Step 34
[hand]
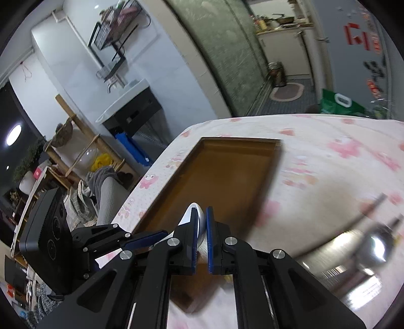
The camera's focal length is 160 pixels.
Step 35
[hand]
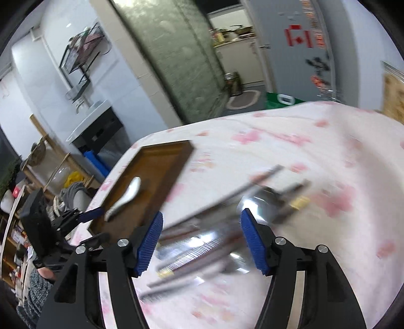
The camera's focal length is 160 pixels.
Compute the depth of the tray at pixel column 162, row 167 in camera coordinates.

Close to 34.2cm.

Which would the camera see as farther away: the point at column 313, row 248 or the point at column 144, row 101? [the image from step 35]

The point at column 144, row 101, I'd say.

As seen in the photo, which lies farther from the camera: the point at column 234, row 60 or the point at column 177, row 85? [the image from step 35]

The point at column 234, row 60.

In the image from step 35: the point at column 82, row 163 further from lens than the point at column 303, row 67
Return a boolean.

true

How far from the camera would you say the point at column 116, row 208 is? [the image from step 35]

It's roughly 30.0cm from the lens.

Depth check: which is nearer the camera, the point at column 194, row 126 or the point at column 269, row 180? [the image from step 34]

The point at column 269, row 180 is in front.

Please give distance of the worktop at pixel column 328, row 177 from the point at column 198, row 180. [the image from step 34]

Looks like 22.1cm.

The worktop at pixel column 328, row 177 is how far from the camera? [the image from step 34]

About 16.8cm.

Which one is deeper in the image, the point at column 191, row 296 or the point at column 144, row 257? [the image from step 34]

The point at column 191, row 296 is farther.

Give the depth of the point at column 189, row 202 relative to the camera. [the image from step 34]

Roughly 26.0cm.

